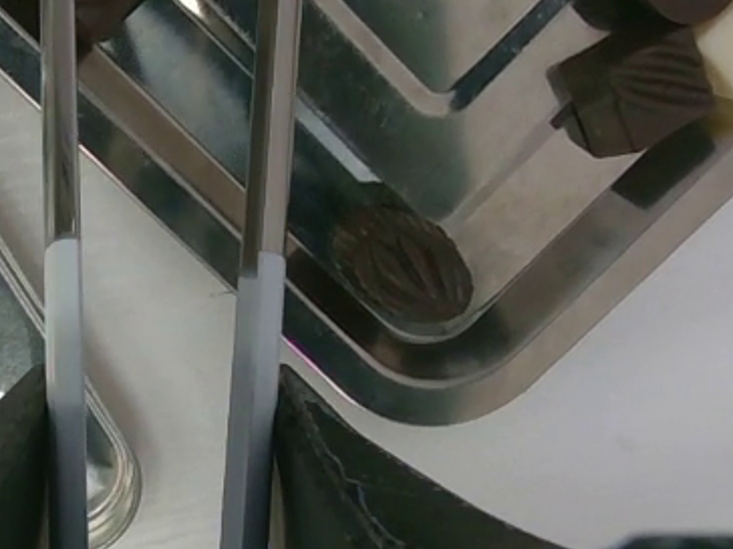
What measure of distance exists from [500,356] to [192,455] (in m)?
0.084

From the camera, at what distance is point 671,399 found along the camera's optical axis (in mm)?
263

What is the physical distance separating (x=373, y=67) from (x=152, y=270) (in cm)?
7.4

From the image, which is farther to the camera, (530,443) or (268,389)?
(530,443)

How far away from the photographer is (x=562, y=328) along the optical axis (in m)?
0.237

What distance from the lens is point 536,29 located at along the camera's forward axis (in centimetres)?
22.7

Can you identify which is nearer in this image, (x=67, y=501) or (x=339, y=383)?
(x=67, y=501)

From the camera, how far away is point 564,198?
24.0cm

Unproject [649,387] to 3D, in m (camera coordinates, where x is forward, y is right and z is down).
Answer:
(0.261, 0.075, 0.031)

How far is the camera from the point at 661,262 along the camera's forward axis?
24.1cm

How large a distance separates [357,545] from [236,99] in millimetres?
152

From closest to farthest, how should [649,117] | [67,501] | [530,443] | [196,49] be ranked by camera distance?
[67,501] → [196,49] → [649,117] → [530,443]

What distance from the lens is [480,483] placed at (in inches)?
9.96

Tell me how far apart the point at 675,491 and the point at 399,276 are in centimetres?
11.3

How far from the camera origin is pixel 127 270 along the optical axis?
0.212 meters

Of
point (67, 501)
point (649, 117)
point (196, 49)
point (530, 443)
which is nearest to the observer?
point (67, 501)

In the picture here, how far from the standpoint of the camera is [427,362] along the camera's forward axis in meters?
0.233

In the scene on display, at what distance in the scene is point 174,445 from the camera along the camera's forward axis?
8.85 inches

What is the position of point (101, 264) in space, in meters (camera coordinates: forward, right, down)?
(0.209, -0.066, -0.003)

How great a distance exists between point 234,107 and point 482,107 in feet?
0.203

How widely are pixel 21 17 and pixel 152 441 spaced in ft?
0.365

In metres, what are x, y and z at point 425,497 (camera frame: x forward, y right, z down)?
(0.093, 0.006, 0.023)

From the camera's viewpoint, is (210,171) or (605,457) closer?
(210,171)
